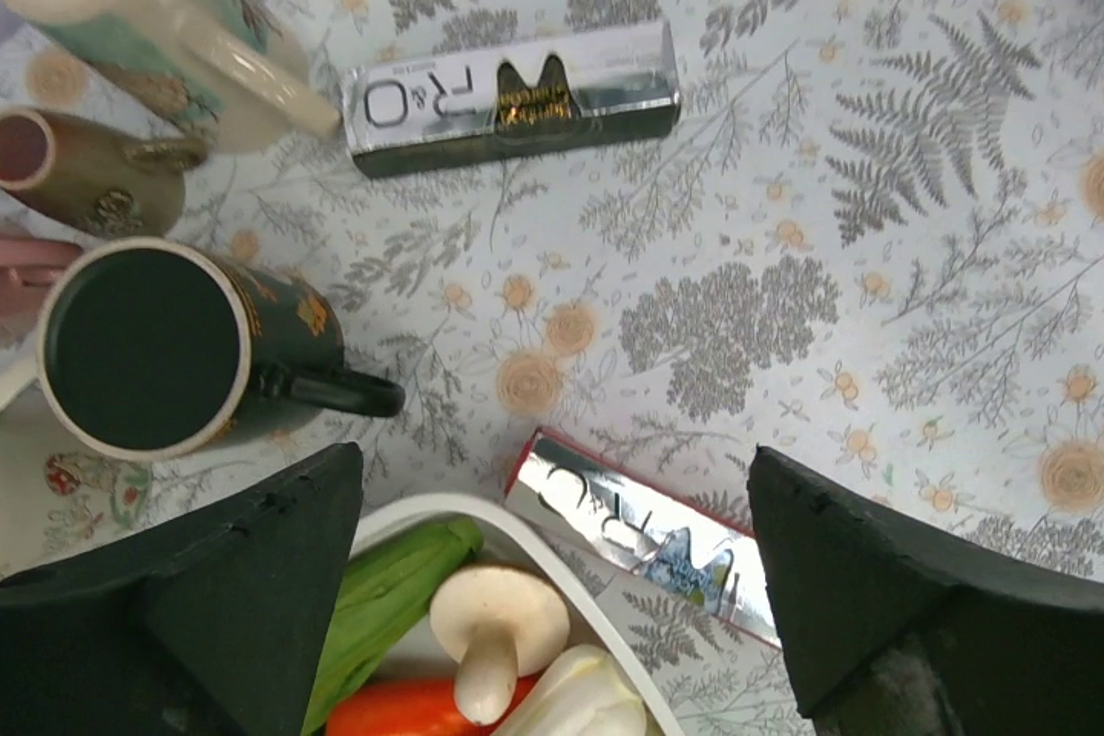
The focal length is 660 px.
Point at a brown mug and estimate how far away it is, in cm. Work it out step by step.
Location: (98, 177)
Opposite edges: (77, 228), (97, 123)
Size in pixels = √((97 − 77)² + (228 − 123)²) = 107 px
Actual size ≈ 5.8 cm
Distance from the camera = focal length × actual size ÷ size in pixels = 660 × 5.8 ÷ 107 = 35.8 cm
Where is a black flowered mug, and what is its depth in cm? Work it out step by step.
Location: (189, 361)
Opposite edges: (188, 248), (224, 443)
Size in pixels = √((224 − 188)² + (443 − 248)²) = 198 px
Actual size ≈ 9.0 cm
Distance from the camera = focal length × actual size ÷ size in pixels = 660 × 9.0 ÷ 198 = 30.0 cm
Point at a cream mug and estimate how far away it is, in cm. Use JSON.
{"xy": [201, 57], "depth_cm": 31.2}
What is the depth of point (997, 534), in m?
0.39
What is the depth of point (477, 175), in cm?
40.1
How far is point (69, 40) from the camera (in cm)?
28.3
